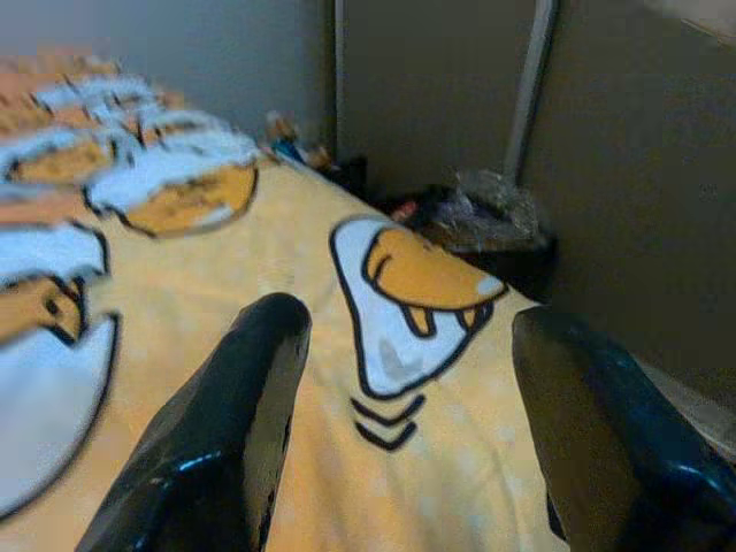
### In this image, is the point at (535, 343) over 4.9 centimetres away from the camera? True or false?
true

### I want to know how far the point at (215, 240) is from the camera. Answer in centimeters. Roughly is fine. Leave out the unit.
33

### How far away from the viewer does the point at (110, 159) sit? Answer in centimeters. Roughly is fine. Leave out the unit.
45

### From this vantage point, how far off is the point at (538, 430)? Answer in centimeters. Roughly is fine. Leave out the unit.
9

### How far is the point at (102, 234) from me, looking through this camera? Answer in centimeters. Roughly is fine. Leave out the unit.
34

